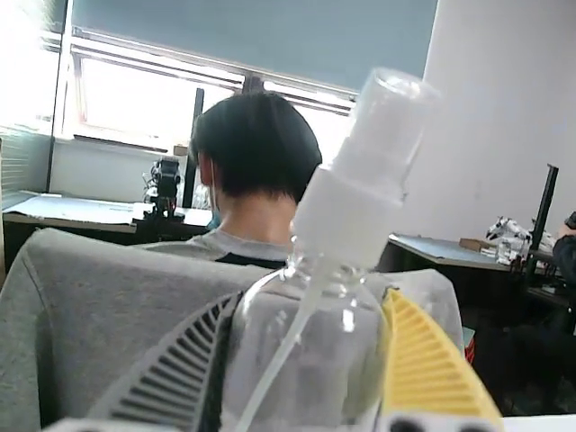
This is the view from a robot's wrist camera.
Q1. How far does the camera sit from point (356, 145)? Give it in centimetres. No need to be exact. Say it as you would aloud.
A1. ten centimetres

Q2. quick check: point (337, 262) or point (279, 13) closer to cam?
A2. point (337, 262)

Q3. Work out how far point (450, 271) is from the camera's viewpoint. Give it in centimetres. No need to be exact. Say it as you would aloud.
A3. two hundred nine centimetres

Q4. How far back from the lens is point (421, 16)? Give it in centimetres. No need to be exact. Say it as you would aloud.
A4. two hundred forty-six centimetres

Q5. What's the camera's distance to point (271, 189)? Give it in centimetres. No need to be exact. Say it as you would aloud.
A5. sixty centimetres

Q6. i need the depth for point (521, 70)
Give it in centimetres. No need to be exact. Say it as you would aloud.
A6. two hundred seventy-three centimetres

